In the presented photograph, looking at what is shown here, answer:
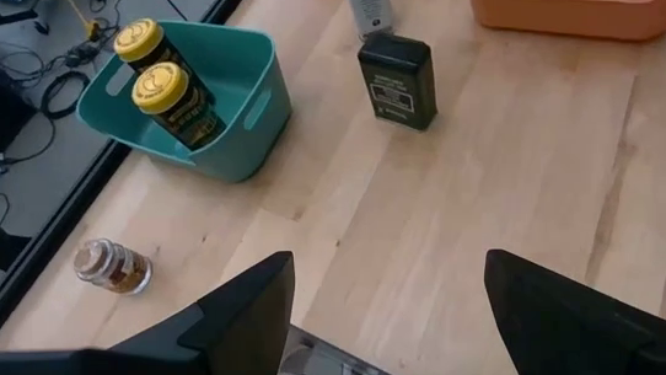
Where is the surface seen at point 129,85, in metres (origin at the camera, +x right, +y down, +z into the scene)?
(-0.232, -0.116, 0.465)

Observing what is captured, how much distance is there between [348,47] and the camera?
46.7 centimetres

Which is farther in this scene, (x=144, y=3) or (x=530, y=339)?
(x=144, y=3)

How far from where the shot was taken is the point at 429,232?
1.083 ft

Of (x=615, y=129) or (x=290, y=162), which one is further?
(x=290, y=162)

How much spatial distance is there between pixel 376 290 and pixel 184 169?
25.9 centimetres

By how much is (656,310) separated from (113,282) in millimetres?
430

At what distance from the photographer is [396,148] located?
0.381 m

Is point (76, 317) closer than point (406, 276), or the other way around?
point (406, 276)

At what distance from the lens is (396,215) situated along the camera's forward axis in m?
0.347

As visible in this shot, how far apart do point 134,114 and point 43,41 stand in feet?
8.762

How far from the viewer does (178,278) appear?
0.380 m

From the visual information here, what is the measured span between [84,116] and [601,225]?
0.490 m

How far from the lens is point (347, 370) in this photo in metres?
0.295

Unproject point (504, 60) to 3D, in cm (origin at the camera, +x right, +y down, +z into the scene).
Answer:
(17.1, -12.6, 39.3)

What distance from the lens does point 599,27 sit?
35.8cm

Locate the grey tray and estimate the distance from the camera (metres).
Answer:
(333, 369), 0.299 metres

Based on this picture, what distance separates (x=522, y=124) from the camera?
1.160 ft
